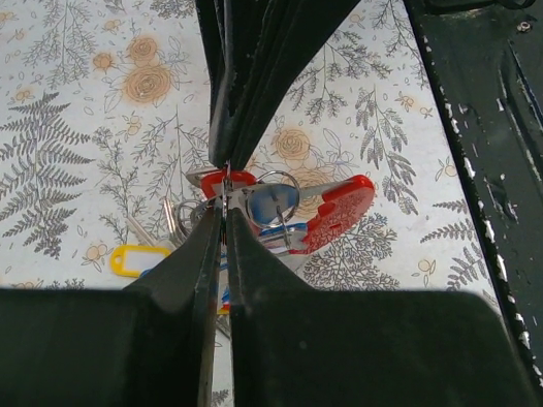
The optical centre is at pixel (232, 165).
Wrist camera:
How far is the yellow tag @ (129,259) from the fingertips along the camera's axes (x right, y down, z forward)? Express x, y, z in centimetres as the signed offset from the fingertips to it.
(-7.0, 5.0, 14.0)
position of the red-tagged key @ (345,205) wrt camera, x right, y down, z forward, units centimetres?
(4.9, 1.8, 17.4)
